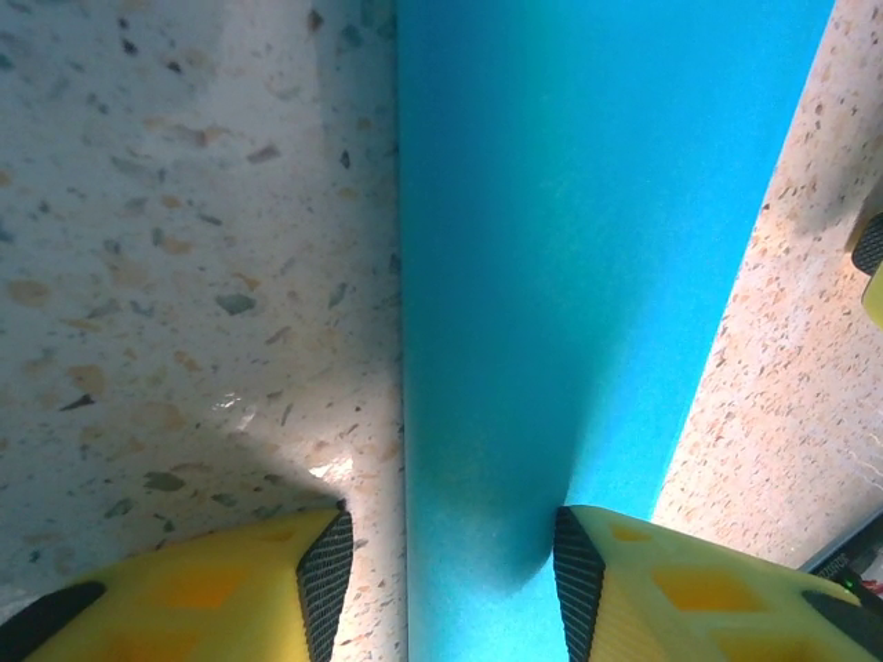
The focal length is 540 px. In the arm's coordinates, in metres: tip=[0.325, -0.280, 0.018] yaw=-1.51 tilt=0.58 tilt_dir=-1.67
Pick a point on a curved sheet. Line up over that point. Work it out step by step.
Curved sheet: pixel (589, 144)
Where the gripper would land: (448, 527)
Gap right in the image ≈ 0.017 m
Gap up in the image ≈ 0.063 m
Image right, in the arm's axes = (cos(yaw), sin(yaw)) = (cos(-1.51), sin(-1.51)) = (0.061, -0.998)
Image up, in the arm's axes = (-sin(yaw), cos(yaw)) = (0.998, 0.061)
Move = gap right × image right + gap up × image up = 0.017 × (0.061, -0.998) + 0.063 × (0.998, 0.061) = (0.064, -0.013) m
New position = tip + move = (0.325, -0.280) + (0.064, -0.013) = (0.389, -0.293) m
Length of the move = √(0.064² + (-0.013)²) = 0.065 m
Lined up already (within 0.02 m)? 0.065 ≥ 0.02, so no
